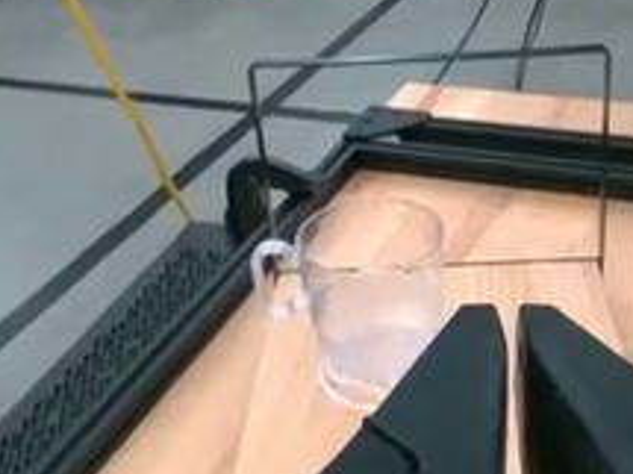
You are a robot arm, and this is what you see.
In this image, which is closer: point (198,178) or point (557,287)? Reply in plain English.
When point (198,178) and point (557,287) are compared by distance to the camera, the closer is point (557,287).
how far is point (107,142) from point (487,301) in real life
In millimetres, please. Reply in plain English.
The straight-line distance between point (487,301) and point (107,142) is 2723mm.
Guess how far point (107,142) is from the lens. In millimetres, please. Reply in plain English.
Measured from the camera, point (107,142) is 3181mm away.
